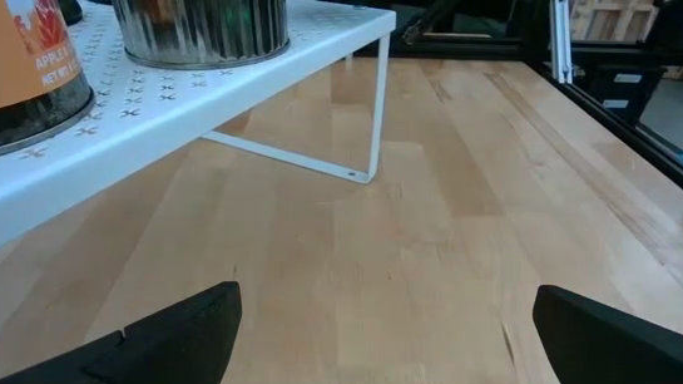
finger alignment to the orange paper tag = 10 centimeters to the left, 6 centimeters up
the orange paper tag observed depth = 10 centimeters
